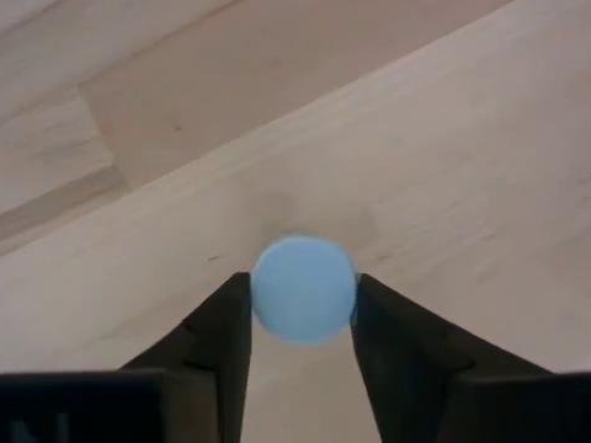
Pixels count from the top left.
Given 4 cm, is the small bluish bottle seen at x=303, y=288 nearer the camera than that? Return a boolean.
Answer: False
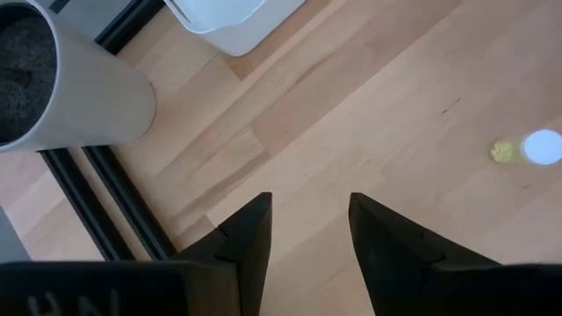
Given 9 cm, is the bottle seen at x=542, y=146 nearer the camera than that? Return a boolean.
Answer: False
